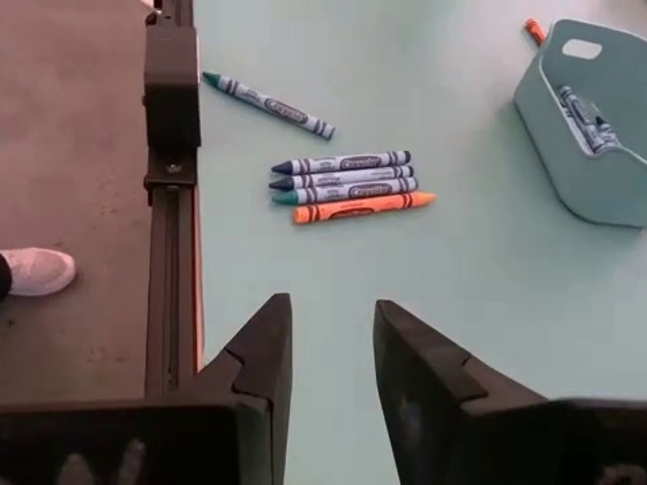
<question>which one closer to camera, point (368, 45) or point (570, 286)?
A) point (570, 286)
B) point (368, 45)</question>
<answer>A) point (570, 286)</answer>
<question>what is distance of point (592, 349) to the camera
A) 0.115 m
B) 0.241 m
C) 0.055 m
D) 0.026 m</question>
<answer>B) 0.241 m</answer>
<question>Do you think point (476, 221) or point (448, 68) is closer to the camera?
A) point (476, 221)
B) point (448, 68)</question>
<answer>A) point (476, 221)</answer>
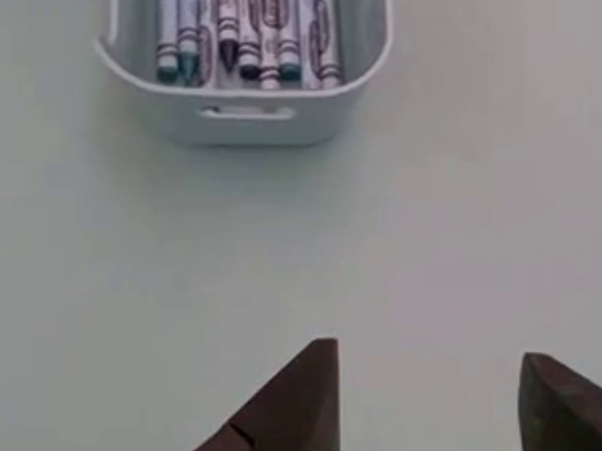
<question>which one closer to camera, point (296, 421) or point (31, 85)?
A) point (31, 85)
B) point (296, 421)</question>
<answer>B) point (296, 421)</answer>
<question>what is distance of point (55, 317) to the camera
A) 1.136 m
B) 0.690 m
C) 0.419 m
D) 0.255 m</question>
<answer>D) 0.255 m</answer>
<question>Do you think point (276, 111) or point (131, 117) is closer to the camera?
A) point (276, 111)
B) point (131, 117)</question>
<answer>A) point (276, 111)</answer>
